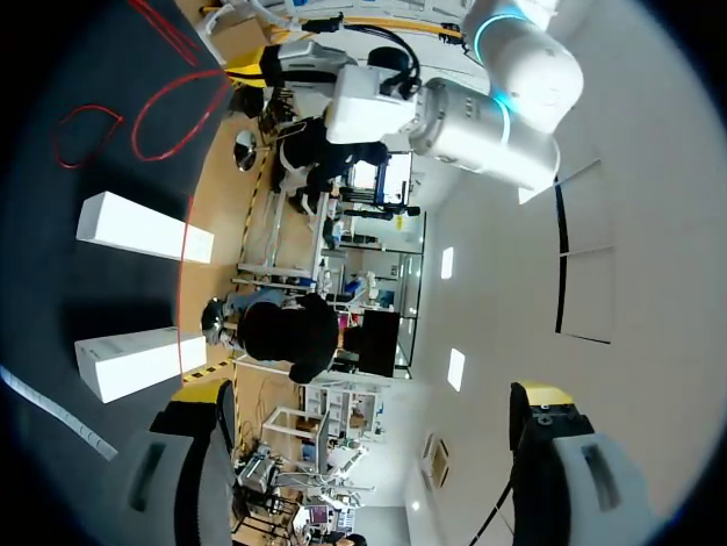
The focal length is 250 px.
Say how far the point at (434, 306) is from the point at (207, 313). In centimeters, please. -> 455.4 centimeters or so.
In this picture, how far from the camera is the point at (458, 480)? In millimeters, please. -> About 2229 millimeters.
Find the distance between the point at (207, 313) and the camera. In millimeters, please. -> 1537 millimeters.
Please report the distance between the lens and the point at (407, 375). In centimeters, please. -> 550.2 centimeters from the camera.
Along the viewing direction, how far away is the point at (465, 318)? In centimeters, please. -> The point at (465, 318) sits about 344.0 centimeters away.
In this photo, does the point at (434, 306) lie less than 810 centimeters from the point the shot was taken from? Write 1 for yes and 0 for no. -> 1
